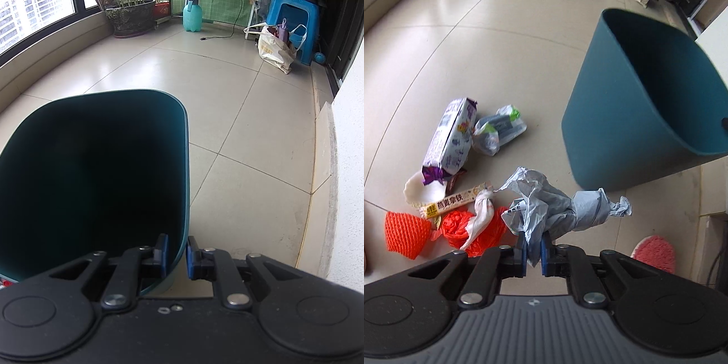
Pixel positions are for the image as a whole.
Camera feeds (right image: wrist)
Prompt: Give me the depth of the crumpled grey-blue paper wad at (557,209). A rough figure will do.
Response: 15 cm

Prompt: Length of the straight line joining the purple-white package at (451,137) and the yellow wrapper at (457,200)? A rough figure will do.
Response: 12 cm

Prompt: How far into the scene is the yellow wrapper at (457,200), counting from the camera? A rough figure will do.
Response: 37 cm

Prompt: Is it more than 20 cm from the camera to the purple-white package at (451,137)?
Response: yep

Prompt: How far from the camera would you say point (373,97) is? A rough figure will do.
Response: 39 cm

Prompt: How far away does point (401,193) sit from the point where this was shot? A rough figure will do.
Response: 36 cm

